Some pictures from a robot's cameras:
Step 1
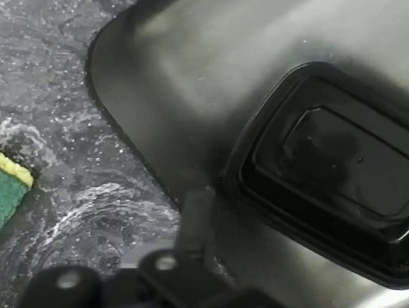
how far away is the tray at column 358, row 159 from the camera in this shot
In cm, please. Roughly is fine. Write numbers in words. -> Fifty centimetres
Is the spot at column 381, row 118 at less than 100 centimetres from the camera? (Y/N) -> Y
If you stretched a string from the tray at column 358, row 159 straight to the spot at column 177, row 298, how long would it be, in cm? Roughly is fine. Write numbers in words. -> Forty-two centimetres
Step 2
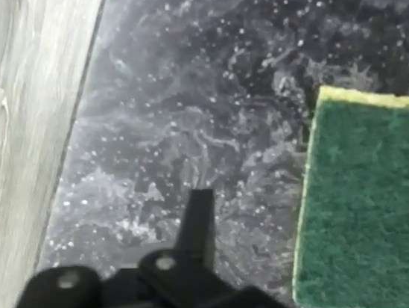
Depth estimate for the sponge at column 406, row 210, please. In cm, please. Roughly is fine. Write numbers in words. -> Eighteen centimetres
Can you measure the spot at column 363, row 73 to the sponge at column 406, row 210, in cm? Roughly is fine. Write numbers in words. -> Five centimetres
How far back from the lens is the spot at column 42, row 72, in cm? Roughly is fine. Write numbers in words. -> One hundred twenty-one centimetres
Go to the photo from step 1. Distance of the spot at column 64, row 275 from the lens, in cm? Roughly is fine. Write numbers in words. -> Eleven centimetres
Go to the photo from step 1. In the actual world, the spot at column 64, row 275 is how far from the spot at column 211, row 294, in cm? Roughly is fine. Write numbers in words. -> Three centimetres
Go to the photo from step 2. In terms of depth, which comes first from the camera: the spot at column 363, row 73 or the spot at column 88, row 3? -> The spot at column 363, row 73
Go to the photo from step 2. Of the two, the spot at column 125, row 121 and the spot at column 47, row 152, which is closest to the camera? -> The spot at column 125, row 121
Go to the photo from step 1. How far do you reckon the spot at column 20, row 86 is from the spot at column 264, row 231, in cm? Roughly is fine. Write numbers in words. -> Twenty-five centimetres
